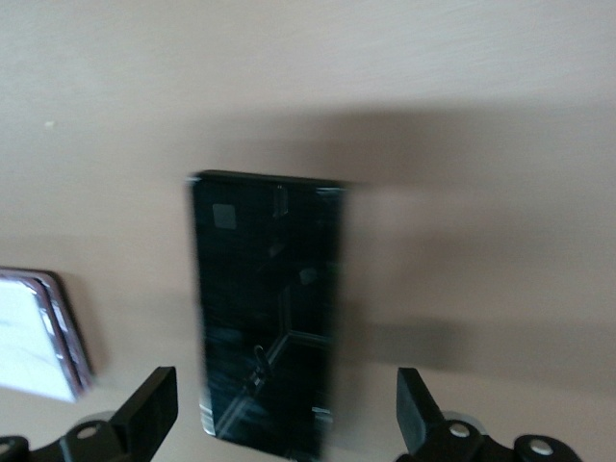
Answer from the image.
If a robot that mixes up left and right were told to grab the one on the left in this view, which of the pale phone at <34, 337> or the long black phone at <268, 312> would it grab?
the long black phone
Seen from the camera, in which direction would pushing the long black phone at <268, 312> sideways never bring it nearer to the pale phone at <34, 337>: left or right?
right
